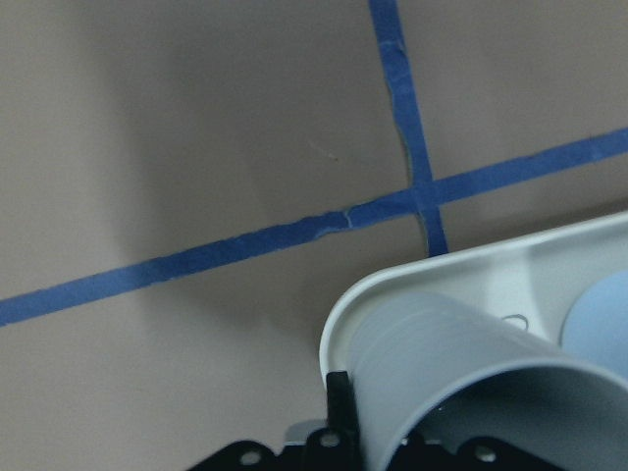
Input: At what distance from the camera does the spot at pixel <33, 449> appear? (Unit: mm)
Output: About 185 mm.
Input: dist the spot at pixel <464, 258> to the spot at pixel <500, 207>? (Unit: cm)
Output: About 3 cm.
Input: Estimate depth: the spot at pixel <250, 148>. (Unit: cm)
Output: About 17 cm.
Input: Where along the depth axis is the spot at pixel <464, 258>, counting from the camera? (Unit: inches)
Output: About 7 in.
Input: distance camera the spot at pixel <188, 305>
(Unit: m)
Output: About 0.18 m.
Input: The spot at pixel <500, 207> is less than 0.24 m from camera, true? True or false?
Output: True.
